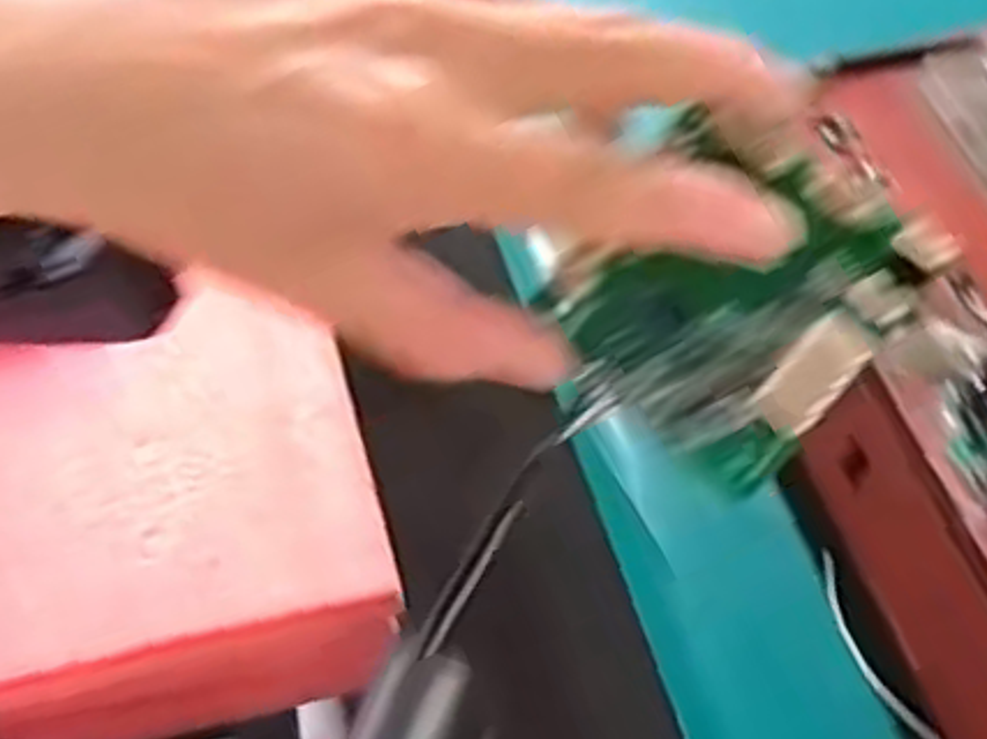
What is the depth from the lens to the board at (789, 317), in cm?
24.1
